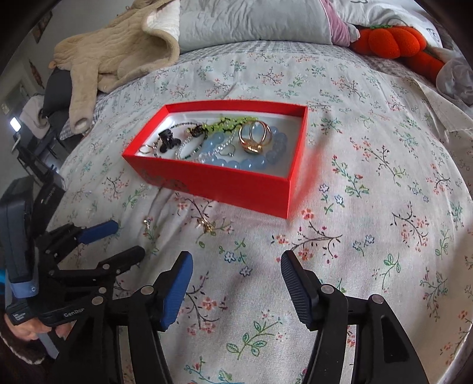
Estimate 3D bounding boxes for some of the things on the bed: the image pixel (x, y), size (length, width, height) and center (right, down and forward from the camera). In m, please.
- red box: [270, 195]; [0.186, 0.100, 0.051]; [-0.027, -0.047, 0.183] m

